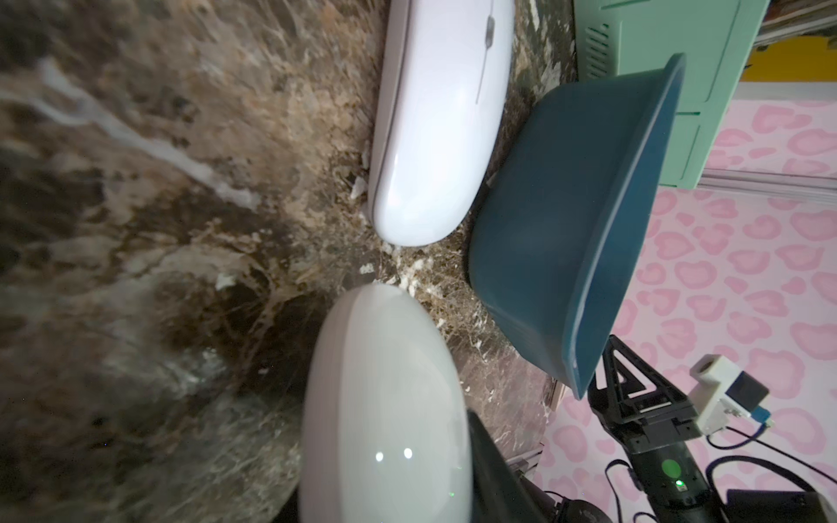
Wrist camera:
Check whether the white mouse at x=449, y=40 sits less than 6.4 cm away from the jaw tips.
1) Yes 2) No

2

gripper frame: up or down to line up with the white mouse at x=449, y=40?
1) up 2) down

1

